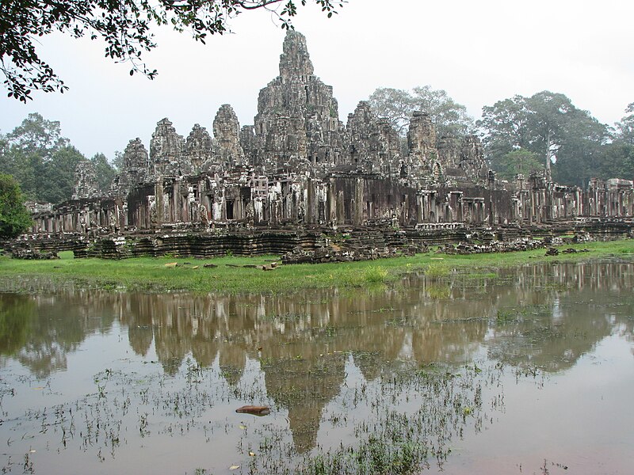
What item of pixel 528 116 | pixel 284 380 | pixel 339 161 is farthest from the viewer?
pixel 528 116

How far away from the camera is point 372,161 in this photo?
40344mm

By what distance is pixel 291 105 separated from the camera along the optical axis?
54688 mm

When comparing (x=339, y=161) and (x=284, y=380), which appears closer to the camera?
(x=284, y=380)

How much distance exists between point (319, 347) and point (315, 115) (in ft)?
144

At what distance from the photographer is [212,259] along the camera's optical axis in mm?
23094

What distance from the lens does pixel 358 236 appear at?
25.8m

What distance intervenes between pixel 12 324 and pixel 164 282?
19.0 feet

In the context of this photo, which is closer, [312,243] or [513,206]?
[312,243]

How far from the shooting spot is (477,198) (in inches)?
1532

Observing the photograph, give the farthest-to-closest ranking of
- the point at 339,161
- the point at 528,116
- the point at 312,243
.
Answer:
the point at 528,116 → the point at 339,161 → the point at 312,243

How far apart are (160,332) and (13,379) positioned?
285cm

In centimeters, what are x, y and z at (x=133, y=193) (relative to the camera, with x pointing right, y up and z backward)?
(-1254, 301, -4225)

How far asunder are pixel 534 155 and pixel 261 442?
70.6 m

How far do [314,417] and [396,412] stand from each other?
31.6 inches

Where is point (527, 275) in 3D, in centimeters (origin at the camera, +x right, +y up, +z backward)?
(596, -109, -1750)

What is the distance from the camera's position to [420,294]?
540 inches

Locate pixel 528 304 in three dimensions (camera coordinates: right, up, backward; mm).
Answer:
(4190, -1323, -12219)

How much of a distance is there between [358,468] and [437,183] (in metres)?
33.8

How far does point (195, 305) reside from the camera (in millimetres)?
12812

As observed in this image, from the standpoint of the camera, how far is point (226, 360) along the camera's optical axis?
826 centimetres

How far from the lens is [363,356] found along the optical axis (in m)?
8.20

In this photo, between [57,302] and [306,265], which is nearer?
[57,302]
